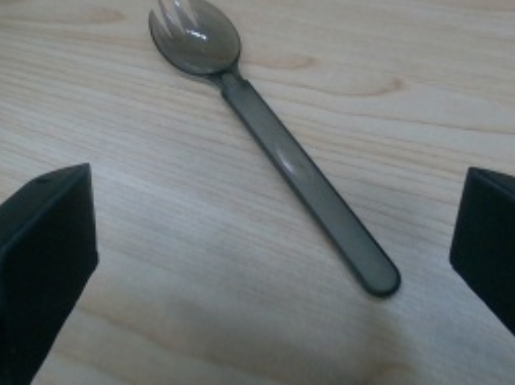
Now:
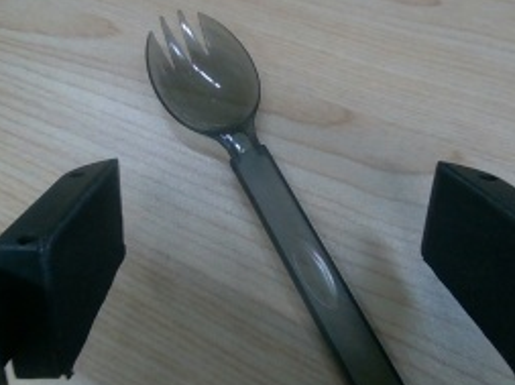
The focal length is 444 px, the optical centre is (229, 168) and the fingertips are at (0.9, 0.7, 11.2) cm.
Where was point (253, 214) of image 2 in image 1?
[244, 130]
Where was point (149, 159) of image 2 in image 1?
[157, 102]
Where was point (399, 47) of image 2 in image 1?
[347, 12]
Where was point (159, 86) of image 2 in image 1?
[161, 44]
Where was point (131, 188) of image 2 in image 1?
[145, 123]
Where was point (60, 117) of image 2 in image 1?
[82, 78]
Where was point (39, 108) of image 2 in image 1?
[65, 74]
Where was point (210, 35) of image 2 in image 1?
[197, 7]
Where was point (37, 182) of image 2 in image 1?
[69, 124]
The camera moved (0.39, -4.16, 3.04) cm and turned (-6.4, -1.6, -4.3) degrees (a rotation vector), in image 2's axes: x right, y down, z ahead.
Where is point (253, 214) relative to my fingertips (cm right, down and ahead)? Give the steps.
Match in image 1: (244, 130)
Lens distortion: small
Corrected for the turn = (244, 130) rotated by (6.4, 1.6, 4.3) degrees = (262, 81)
Parallax in y = 81 - 214 = -133 px
Pixels from centre = 81 - 168 = -87 px
Depth = (focal length * move down - pixels from centre * move ahead) / parallax = (444 * (-4.16) - (-87) * 3.04) / (-133) = (-1847.04 - (-264.48)) / (-133) = -1582.56 / (-133) = 11.9 cm
Right of the camera = (x - centre x) * depth / focal length = (253 - 229) * 11.9 / 444 = 0.6 cm
Down from the camera = (y - centre y) * depth / focal length = (214 - 168) * 11.9 / 444 = 1.2 cm
Offset = (right, down, depth) - fingertips = (0.6, 1.2, 11.9) - (0.9, 0.7, 11.2) = (-0.3, 0.5, 0.7) cm
Is that point where the fingertips would close? maybe
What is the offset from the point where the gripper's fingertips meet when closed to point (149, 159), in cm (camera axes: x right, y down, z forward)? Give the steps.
Match in image 1: (157, 102)
Lens distortion: small
Corrected for the turn = (157, 102) rotated by (6.4, 1.6, 4.3) degrees = (175, 46)
Parallax in y = 46 - 159 = -113 px
Pixels from centre = 46 - 168 = -122 px
Depth = (focal length * move down - pixels from centre * move ahead) / parallax = (444 * (-4.16) - (-122) * 3.04) / (-113) = (-1847.04 - (-370.88)) / (-113) = -1476.16 / (-113) = 13.1 cm
Right of the camera = (x - centre x) * depth / focal length = (149 - 229) * 13.1 / 444 = -2.4 cm
Down from the camera = (y - centre y) * depth / focal length = (159 - 168) * 13.1 / 444 = -0.3 cm
Offset = (right, down, depth) - fingertips = (-2.4, -0.3, 13.1) - (0.9, 0.7, 11.2) = (-3.3, -1.0, 1.9) cm
Is that point where the fingertips would close? no
